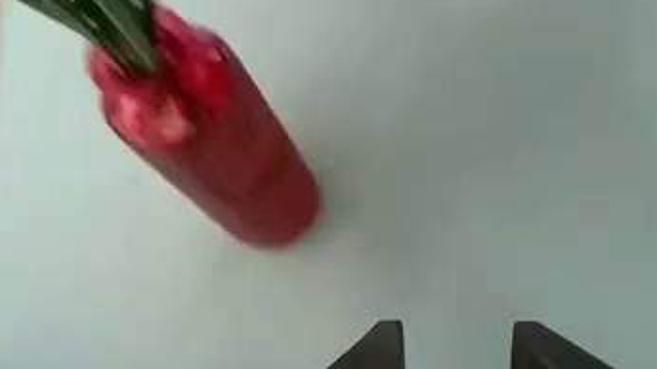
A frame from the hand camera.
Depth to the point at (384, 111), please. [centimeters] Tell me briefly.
Relative to the camera, the point at (384, 111) sits at a depth of 33.5 cm.

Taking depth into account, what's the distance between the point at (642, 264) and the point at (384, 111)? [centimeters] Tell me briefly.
Measured point to point, the point at (642, 264) and the point at (384, 111) are 15.6 cm apart.

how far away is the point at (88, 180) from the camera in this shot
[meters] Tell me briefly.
The distance between the lens and the point at (88, 180) is 0.346 m.

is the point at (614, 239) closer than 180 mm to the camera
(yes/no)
No

